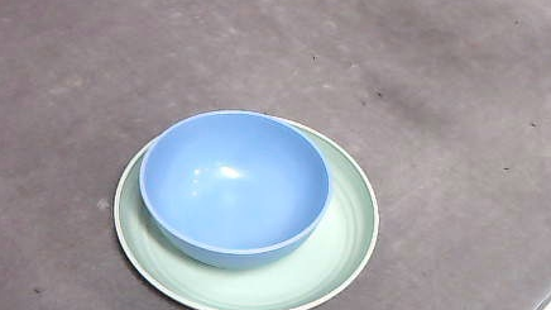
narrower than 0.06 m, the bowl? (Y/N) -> N
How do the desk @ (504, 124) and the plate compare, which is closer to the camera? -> The plate
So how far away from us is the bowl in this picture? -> Roughly 0.473 m
